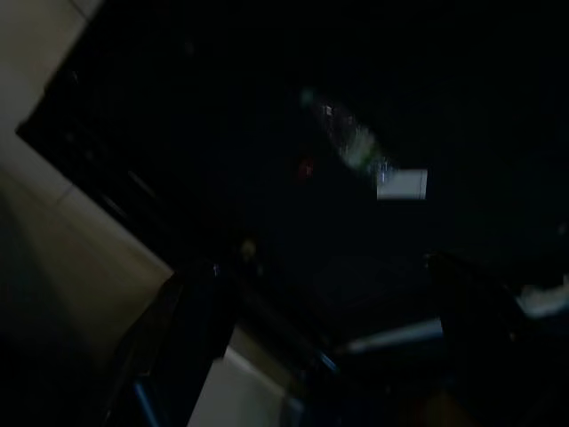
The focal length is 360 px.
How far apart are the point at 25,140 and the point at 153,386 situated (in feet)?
2.435

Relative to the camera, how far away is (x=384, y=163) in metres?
0.591

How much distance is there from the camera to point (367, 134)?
568 millimetres

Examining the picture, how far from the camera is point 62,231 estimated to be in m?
0.934

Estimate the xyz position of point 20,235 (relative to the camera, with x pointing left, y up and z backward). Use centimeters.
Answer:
(71.1, -5.9, -96.1)

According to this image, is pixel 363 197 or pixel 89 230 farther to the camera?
pixel 89 230

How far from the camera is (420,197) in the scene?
62.0 cm

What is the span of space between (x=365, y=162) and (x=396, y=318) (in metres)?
0.424

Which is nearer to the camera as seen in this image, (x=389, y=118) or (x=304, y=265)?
(x=389, y=118)

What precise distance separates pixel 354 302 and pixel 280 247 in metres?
0.223

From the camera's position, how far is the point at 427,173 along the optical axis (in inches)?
23.26

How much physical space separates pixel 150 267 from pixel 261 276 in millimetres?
362

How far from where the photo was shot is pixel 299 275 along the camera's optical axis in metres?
0.814

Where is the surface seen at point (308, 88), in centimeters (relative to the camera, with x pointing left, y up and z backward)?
(-3.2, 18.8, -54.7)

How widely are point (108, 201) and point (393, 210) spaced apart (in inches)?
21.03

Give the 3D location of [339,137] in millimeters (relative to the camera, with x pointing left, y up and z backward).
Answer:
(-82, 120, -579)

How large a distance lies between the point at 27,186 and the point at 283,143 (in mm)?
669

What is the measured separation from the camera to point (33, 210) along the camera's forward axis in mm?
902

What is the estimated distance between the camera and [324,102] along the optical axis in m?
0.553

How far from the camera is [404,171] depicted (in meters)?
0.595

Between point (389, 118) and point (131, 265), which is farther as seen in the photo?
point (131, 265)
